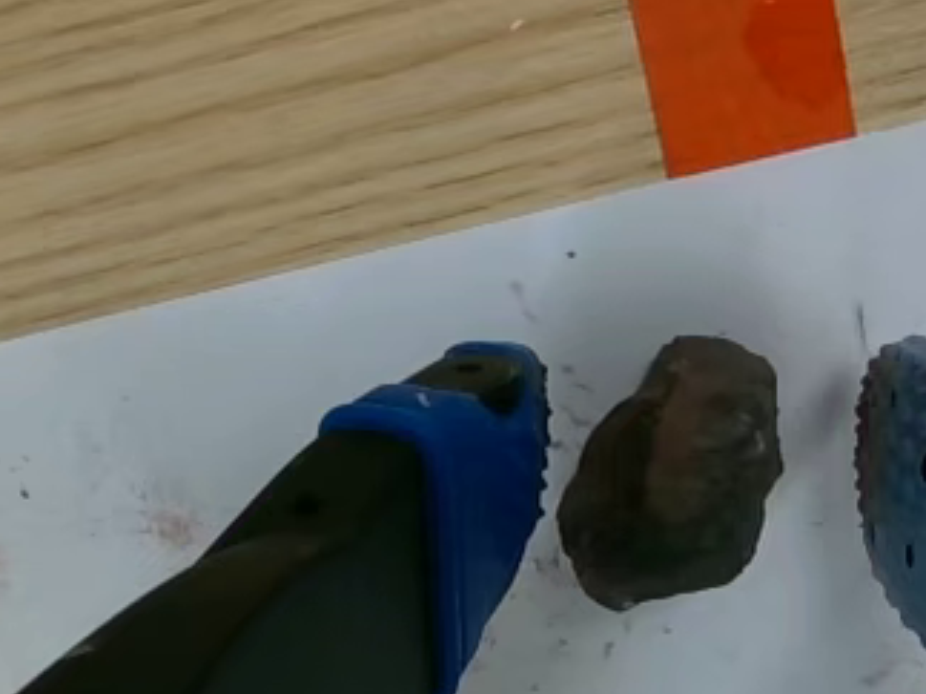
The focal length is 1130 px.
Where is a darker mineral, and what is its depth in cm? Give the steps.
Position in the image: (660, 517)
Edge pixels: (623, 609), (734, 345)
Apparent size = √((734 − 623)² + (609 − 345)²) = 286 px
True size ≈ 3.1 cm
Depth = focal length × true size ÷ apparent size = 1130 × 3.1 ÷ 286 = 12.2 cm
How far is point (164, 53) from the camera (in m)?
0.113
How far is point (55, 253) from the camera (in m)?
0.119
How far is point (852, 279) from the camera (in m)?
0.120
